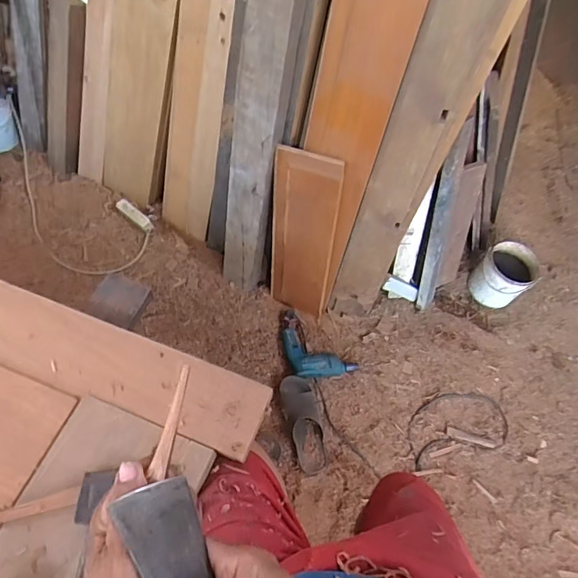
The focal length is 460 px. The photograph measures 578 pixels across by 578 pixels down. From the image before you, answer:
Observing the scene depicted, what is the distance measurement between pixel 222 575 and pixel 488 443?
4.409 ft

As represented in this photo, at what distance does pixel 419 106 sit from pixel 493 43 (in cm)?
17.0

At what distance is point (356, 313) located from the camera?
156.0 centimetres

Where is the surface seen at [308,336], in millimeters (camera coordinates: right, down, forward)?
(64, 157, 1515)

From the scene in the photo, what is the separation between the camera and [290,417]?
1.322 m

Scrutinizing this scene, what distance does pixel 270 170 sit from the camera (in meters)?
1.191

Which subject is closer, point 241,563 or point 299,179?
point 241,563

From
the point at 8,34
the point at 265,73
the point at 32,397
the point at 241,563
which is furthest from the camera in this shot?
the point at 8,34

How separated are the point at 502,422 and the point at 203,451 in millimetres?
1185

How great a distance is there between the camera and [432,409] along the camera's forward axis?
1.448 meters

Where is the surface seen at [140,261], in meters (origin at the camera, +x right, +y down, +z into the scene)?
(-0.519, -0.094, 1.592)

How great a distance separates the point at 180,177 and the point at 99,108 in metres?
0.357

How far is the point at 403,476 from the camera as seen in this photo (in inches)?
30.95

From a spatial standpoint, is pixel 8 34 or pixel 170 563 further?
pixel 8 34

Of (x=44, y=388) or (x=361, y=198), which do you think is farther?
(x=361, y=198)

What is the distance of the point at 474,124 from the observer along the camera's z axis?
1.347 metres

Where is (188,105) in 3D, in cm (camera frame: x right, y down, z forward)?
(-31.0, -56.6, 140.7)

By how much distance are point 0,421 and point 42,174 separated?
1380 millimetres

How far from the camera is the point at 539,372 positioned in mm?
1569

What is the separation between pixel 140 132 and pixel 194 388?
1.191 metres

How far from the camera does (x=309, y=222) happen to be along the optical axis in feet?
4.141

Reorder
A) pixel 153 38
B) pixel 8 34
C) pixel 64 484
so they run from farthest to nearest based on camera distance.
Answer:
1. pixel 8 34
2. pixel 153 38
3. pixel 64 484

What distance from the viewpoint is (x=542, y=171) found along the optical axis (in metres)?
1.959
